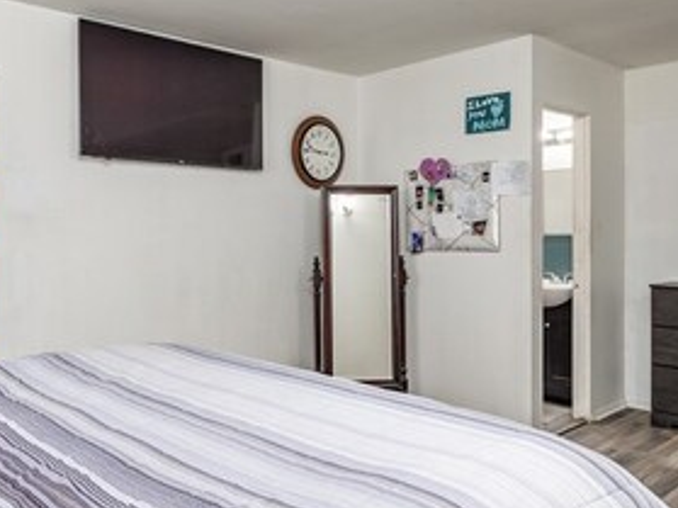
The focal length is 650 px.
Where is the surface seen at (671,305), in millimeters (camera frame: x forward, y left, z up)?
(4041, -1923, -291)

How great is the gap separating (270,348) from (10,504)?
3061mm

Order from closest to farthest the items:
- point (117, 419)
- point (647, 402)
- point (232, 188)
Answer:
point (117, 419) < point (232, 188) < point (647, 402)

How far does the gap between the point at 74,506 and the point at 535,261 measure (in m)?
3.13

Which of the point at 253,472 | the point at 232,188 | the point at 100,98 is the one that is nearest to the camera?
the point at 253,472

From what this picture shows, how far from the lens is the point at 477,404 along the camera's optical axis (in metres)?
3.96

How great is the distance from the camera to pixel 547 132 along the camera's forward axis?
505 centimetres

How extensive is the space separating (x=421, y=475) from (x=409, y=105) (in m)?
3.43

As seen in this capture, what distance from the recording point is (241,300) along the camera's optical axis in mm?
3854

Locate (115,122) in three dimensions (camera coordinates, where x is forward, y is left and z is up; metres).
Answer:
(3.16, 1.15, 0.67)

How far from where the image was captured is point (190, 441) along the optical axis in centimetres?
127

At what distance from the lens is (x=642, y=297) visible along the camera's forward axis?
4541 mm

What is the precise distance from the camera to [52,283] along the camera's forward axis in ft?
9.78

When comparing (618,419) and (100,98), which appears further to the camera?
(618,419)

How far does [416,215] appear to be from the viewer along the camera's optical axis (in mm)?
4204

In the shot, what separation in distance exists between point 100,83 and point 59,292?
3.46 ft

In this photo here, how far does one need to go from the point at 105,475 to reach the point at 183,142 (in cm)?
262

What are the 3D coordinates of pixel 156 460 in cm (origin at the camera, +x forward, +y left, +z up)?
(118, 34, -38)

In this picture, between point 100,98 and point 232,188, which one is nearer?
point 100,98

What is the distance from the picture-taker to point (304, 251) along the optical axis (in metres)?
4.22

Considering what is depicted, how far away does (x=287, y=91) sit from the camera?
13.4 feet

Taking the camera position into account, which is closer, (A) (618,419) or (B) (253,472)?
(B) (253,472)

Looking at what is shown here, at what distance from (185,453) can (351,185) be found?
3101 millimetres
